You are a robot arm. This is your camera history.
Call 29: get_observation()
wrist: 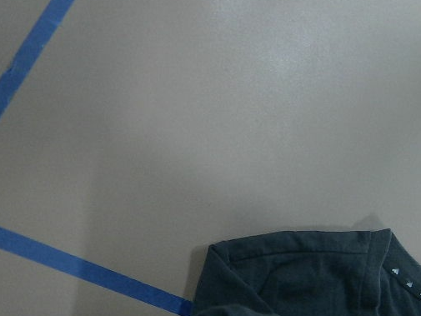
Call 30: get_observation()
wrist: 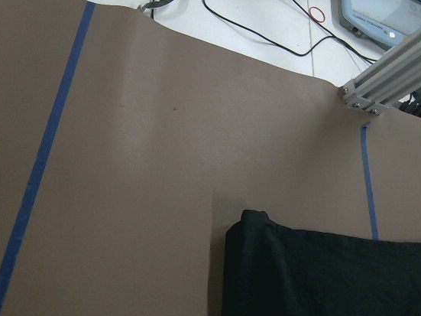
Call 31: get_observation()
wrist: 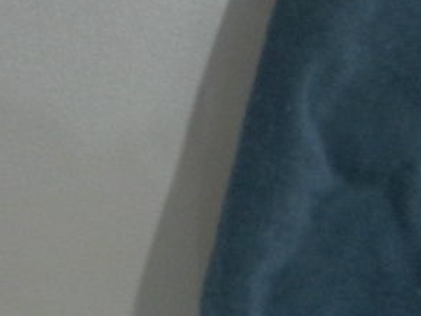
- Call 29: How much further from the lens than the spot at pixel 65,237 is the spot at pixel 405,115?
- 12 cm
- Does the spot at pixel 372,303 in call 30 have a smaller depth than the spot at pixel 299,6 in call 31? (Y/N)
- N
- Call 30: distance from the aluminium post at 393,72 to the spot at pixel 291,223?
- 23 cm
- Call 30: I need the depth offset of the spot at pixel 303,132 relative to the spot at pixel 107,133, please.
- 11 cm
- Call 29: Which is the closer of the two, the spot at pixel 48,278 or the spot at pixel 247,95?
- The spot at pixel 48,278
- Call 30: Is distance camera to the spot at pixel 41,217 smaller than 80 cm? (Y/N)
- Y
